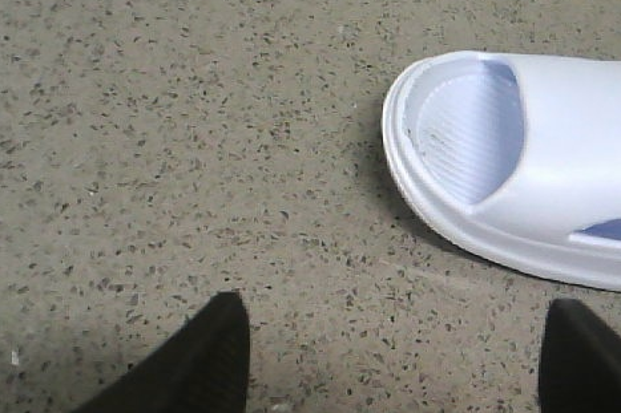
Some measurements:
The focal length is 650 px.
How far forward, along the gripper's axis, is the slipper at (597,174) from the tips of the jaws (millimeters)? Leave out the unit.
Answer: 116
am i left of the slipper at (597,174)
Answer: Yes
